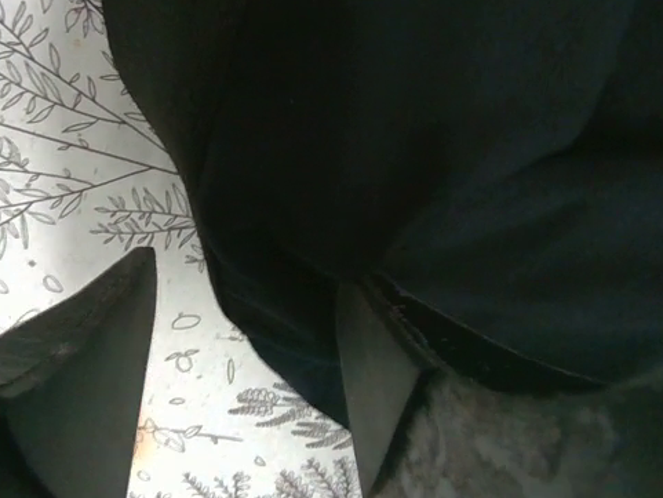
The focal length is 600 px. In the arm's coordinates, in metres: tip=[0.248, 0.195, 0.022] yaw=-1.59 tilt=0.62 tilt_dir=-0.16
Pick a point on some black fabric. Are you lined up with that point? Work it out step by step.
Black fabric: pixel (429, 73)
Spot straight below the gripper: (243, 260)
Offset right in the picture ≈ 0.040 m
Offset up in the picture ≈ 0.047 m
Picture right, in the arm's axes = (cos(yaw), sin(yaw)) = (cos(-1.59), sin(-1.59)) = (-0.019, -1.000)
Picture up, in the arm's axes = (-sin(yaw), cos(yaw)) = (1.000, -0.019)
Move = offset right × picture right + offset up × picture up = 0.040 × (-0.019, -1.000) + 0.047 × (1.000, -0.019) = (0.046, -0.041) m
Target = tip + move = (0.248, 0.195) + (0.046, -0.041) = (0.294, 0.154) m
Distance to move = √(0.046² + (-0.041)²) = 0.062 m
Lined up (within 0.02 m)? 0.062 ≥ 0.02, so no
